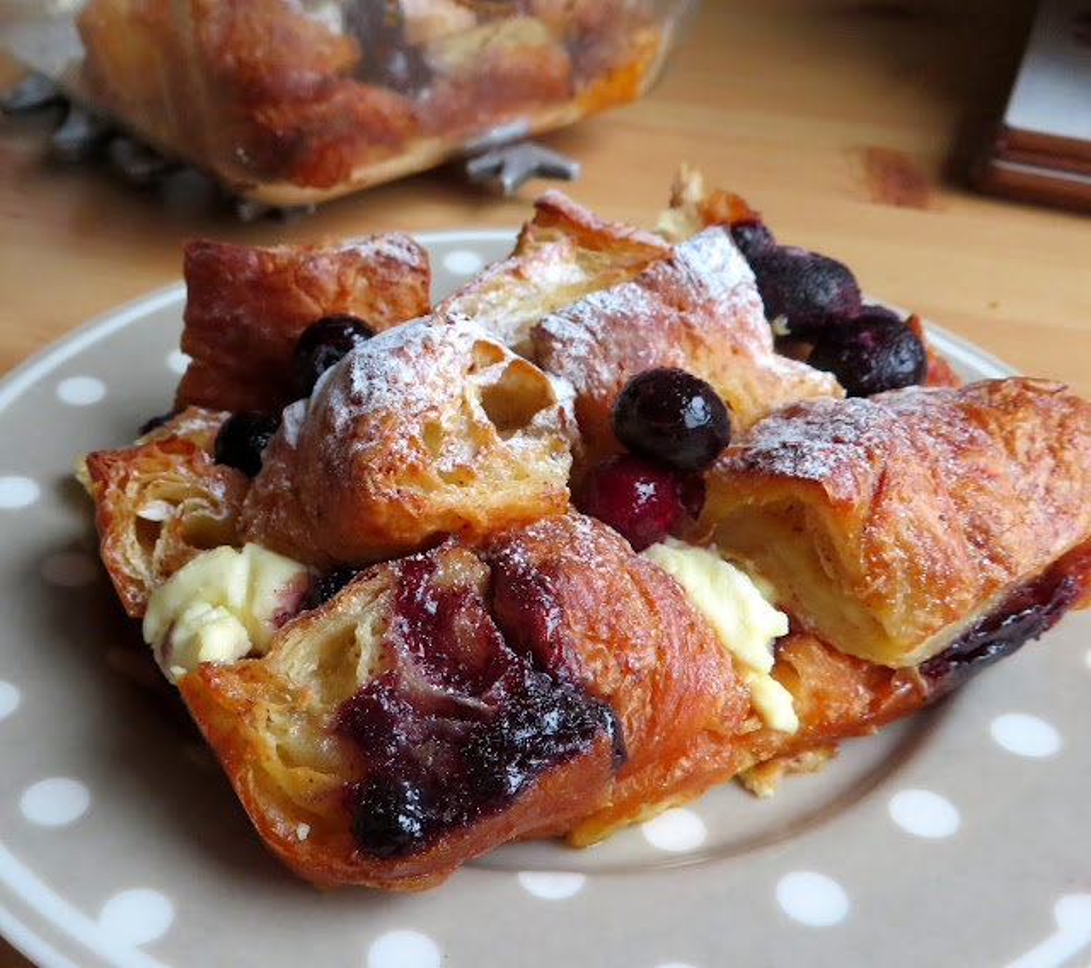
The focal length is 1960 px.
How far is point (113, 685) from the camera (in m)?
0.242
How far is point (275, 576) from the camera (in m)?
0.236
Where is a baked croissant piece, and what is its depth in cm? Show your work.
Pixel: (471, 704)
Opposite edges: (225, 760), (721, 648)
Size in pixels = √((721 - 225)² + (760 - 648)²) = 508 px
True size ≈ 5.7 cm
Distance from the camera = focal length × true size / size in pixels = 1960 × 5.7 / 508 = 22.0 cm
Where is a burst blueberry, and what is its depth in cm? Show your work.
Pixel: (672, 418)
Opposite edges: (616, 397), (730, 440)
Size in pixels = √((730 - 616)² + (440 - 397)²) = 122 px
True size ≈ 1.5 cm
Distance from the camera = focal length × true size / size in pixels = 1960 × 1.5 / 122 = 24.1 cm
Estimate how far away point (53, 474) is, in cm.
27.3
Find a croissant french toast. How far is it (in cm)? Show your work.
Pixel: (411, 450)
Opposite edges: (244, 512), (561, 396)
Size in pixels = √((561 - 244)² + (512 - 396)²) = 338 px
True size ≈ 4.1 cm
Distance from the camera = focal length × true size / size in pixels = 1960 × 4.1 / 338 = 23.8 cm
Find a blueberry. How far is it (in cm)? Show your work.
Pixel: (871, 355)
Opposite edges: (812, 351), (926, 358)
Size in pixels = √((926 - 812)² + (358 - 351)²) = 114 px
True size ≈ 1.6 cm
Distance from the camera = focal length × true size / size in pixels = 1960 × 1.6 / 114 = 27.5 cm
